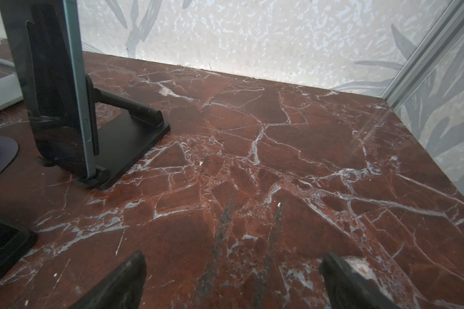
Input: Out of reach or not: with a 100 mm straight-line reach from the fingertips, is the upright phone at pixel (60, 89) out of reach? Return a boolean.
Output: True
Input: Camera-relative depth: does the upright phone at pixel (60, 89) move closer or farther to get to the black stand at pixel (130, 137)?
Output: Farther.
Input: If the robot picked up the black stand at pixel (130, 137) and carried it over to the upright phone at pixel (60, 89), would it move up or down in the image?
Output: Up.
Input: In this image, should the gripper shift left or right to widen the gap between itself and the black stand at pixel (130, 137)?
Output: Right.
